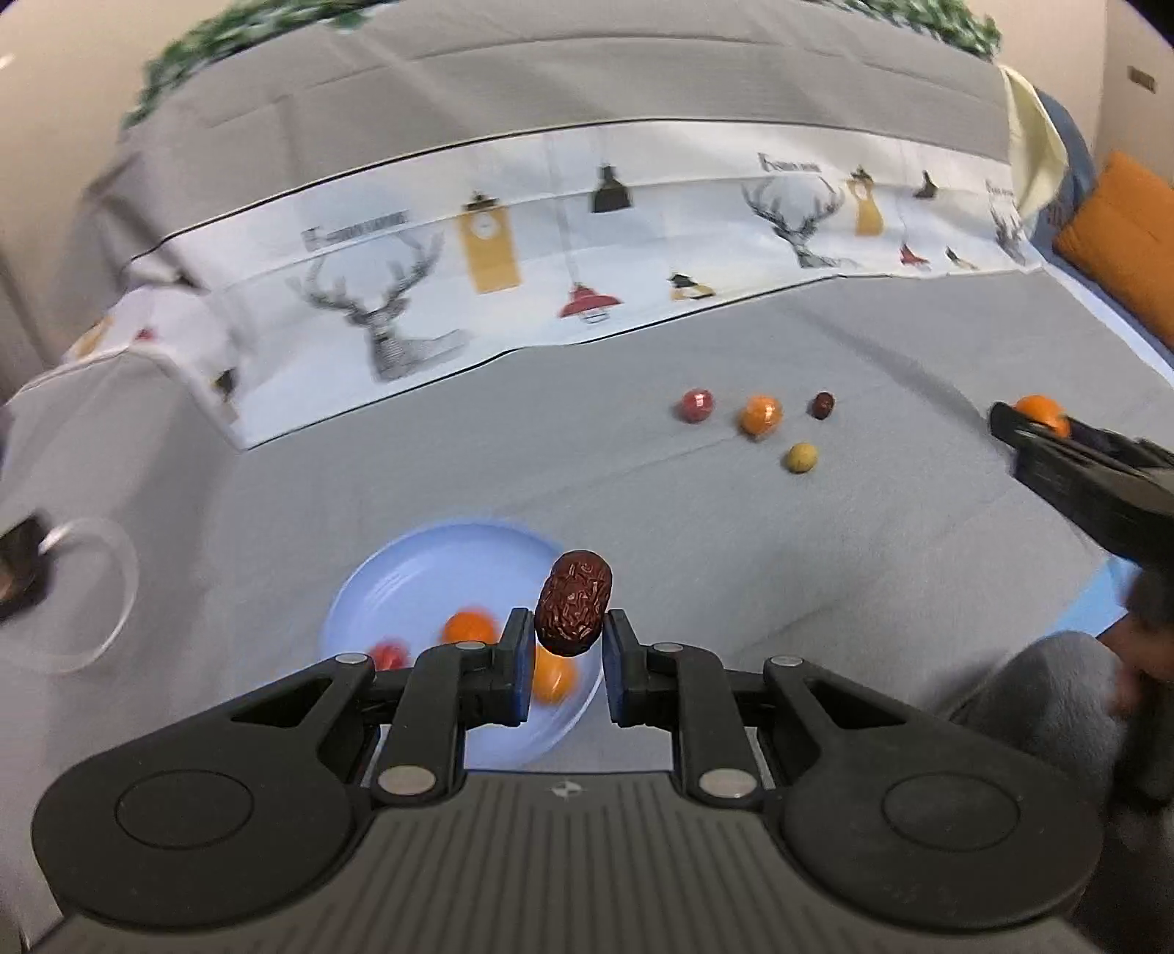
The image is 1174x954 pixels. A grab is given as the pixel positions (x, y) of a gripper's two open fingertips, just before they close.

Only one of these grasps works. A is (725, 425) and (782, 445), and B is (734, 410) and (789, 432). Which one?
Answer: B

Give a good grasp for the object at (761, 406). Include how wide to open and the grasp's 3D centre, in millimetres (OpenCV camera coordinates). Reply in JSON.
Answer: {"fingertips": [[732, 415], [790, 429]], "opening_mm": 56, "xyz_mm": [178, -64, 491]}

